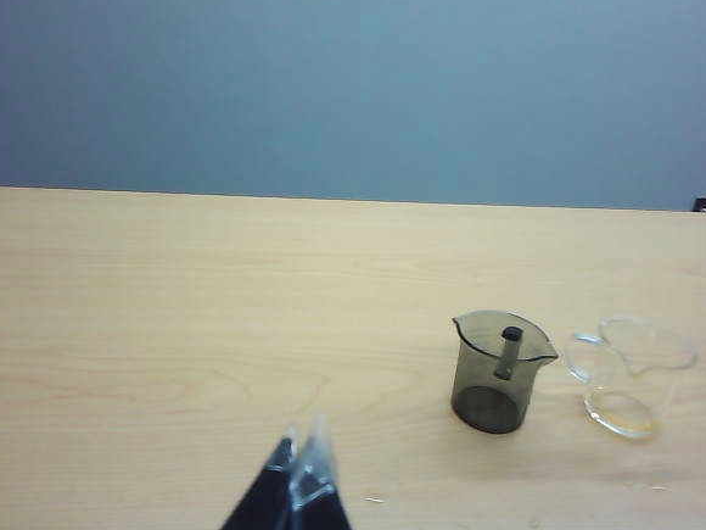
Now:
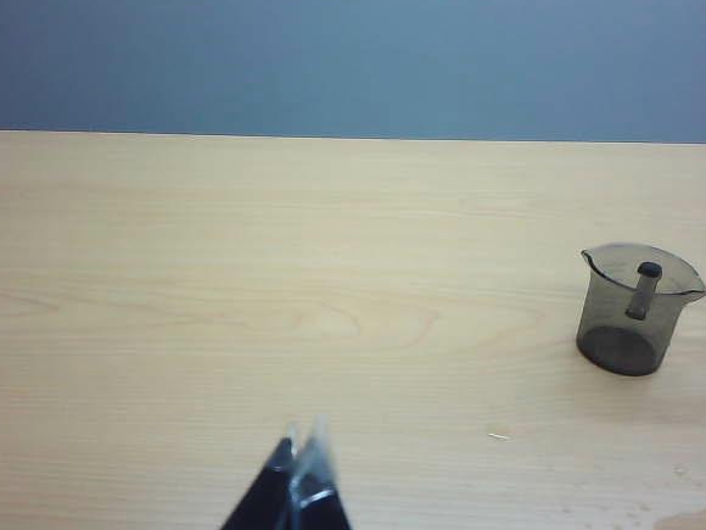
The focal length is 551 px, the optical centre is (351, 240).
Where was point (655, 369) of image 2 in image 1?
[518, 426]
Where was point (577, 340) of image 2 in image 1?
[451, 400]
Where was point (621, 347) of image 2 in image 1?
[487, 407]
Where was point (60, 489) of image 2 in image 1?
out of view
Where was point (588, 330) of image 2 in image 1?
[461, 391]
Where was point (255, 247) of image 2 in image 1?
[147, 313]
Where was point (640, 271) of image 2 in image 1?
[504, 335]
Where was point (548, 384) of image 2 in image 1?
[424, 445]
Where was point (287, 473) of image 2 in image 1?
on the gripper
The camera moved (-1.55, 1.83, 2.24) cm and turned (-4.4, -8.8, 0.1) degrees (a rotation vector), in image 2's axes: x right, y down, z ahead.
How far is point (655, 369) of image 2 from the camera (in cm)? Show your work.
Match in image 1: (518, 426)
Lens distortion: small
Without the rotation = (518, 426) rotated by (4.4, 8.8, -0.1) degrees = (611, 389)
Shift in x = 611 - 655 = -44 px
Pixels from centre = 611 - 351 = 260 px
Depth = (focal length × move right - pixels from centre × move ahead) / shift = (551 × (-1.55) - 260 × 2.24) / (-44) = (-854.05 - 582.4) / (-44) = -1436.45 / (-44) = 32.6 cm
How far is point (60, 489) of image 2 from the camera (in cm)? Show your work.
Match in image 1: out of view, so can't triangulate
Estimated depth ≈ 26.4 cm
